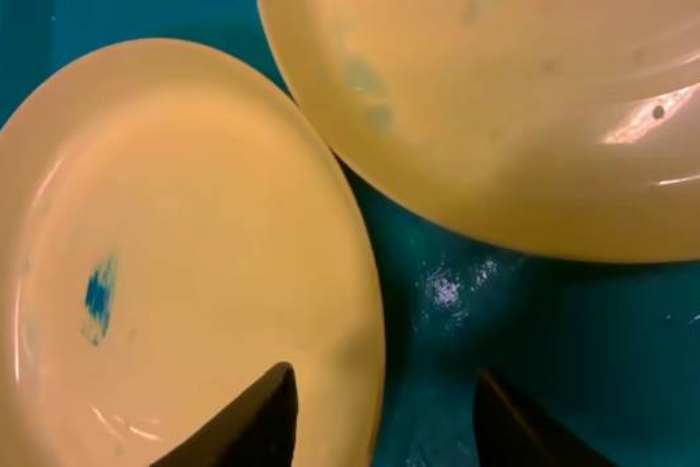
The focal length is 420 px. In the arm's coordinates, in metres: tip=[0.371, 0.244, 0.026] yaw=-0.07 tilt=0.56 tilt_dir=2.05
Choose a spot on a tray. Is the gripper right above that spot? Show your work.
Tray: at (595, 339)
Spot straight below the gripper: (416, 354)
Error right in the picture ~ 0.049 m
Error up in the picture ~ 0.007 m
Picture right, in the arm's axes = (cos(yaw), sin(yaw)) = (cos(-0.07), sin(-0.07)) = (0.998, -0.070)
Picture up, in the arm's axes = (-sin(yaw), cos(yaw)) = (0.070, 0.998)
Move = error right * picture right + error up * picture up = 0.049 * (0.998, -0.070) + 0.007 * (0.070, 0.998) = (0.049, 0.004) m
New position = tip + move = (0.371, 0.244) + (0.049, 0.004) = (0.420, 0.248) m
Distance to move = sqrt(0.049**2 + 0.004**2) = 0.049 m
Lined up (within 0.02 m)? 0.049 >= 0.02, so no
